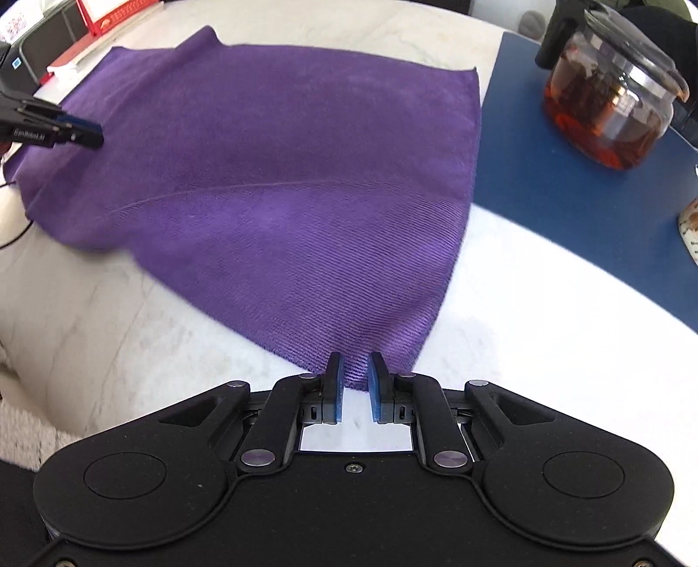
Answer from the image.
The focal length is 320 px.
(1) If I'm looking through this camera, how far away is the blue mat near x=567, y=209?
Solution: 210 millimetres.
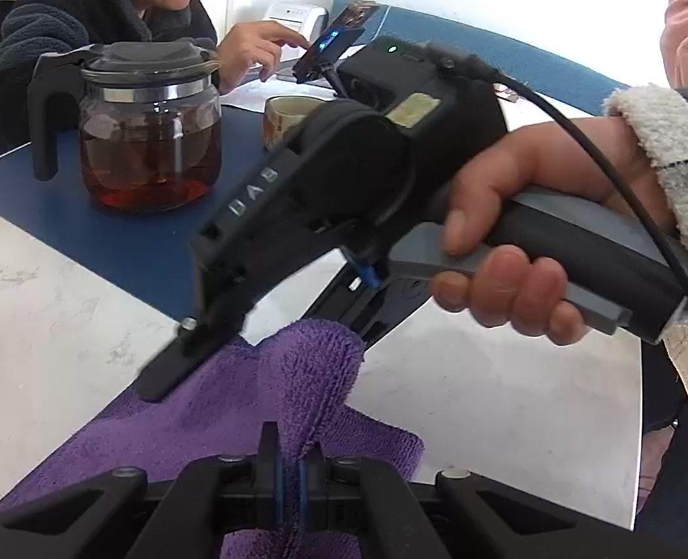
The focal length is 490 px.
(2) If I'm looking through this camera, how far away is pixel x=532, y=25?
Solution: 2162 millimetres.
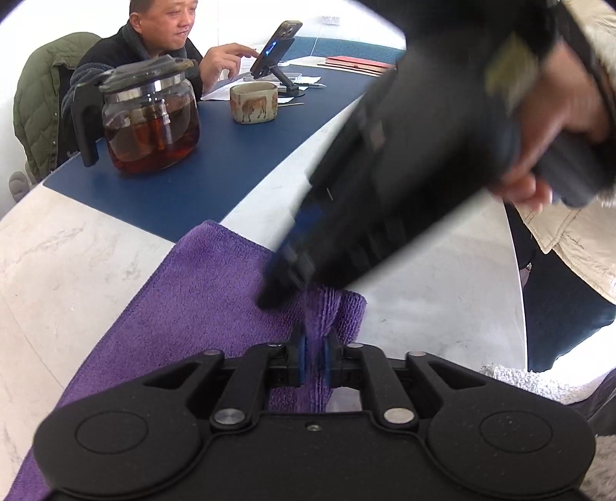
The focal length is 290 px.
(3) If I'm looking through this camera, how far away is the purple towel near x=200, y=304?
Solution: 180 millimetres.
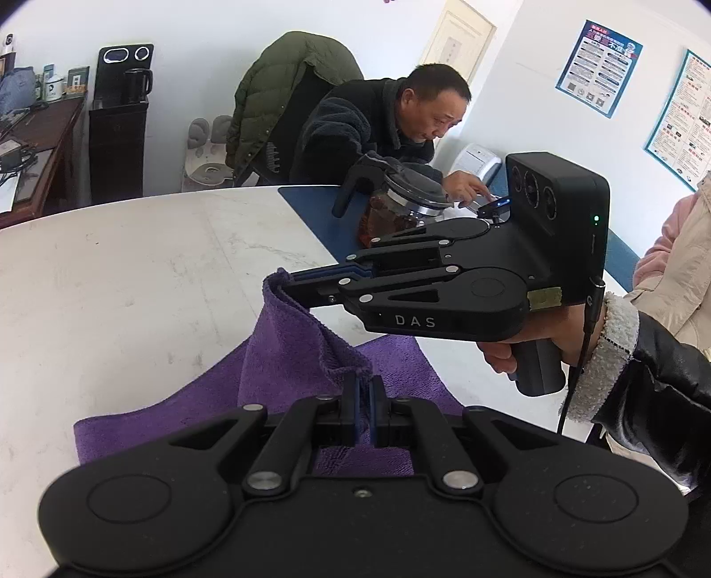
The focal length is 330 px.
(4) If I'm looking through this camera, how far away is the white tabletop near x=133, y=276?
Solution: 328 millimetres.
